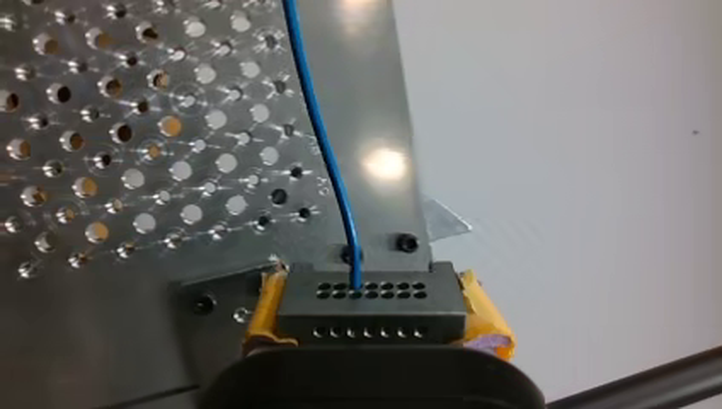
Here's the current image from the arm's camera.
Input: Tell me if the spot at (542, 101) is beyond 9 inches from the camera.
Options: Yes | No
Output: Yes
Input: I need to know if the spot at (590, 229) is closer than 30 inches to the camera.
Options: No | Yes
Output: Yes
Input: Estimate depth: the spot at (12, 309).
Options: 69.3 inches | 8.6 inches | 17.3 inches | 34.6 inches
Output: 8.6 inches
Input: Depth of the spot at (412, 264) from the viewer?
Options: 6.2 inches | 10.4 inches
Output: 10.4 inches
Input: What's the depth of the spot at (355, 164) in this frame?
Options: 16.7 inches | 28.4 inches | 9.9 inches | 48.3 inches
Output: 9.9 inches
Input: The spot at (695, 208) or the spot at (109, 309): which one is farther away from the camera?
Options: the spot at (695, 208) | the spot at (109, 309)
Output: the spot at (695, 208)
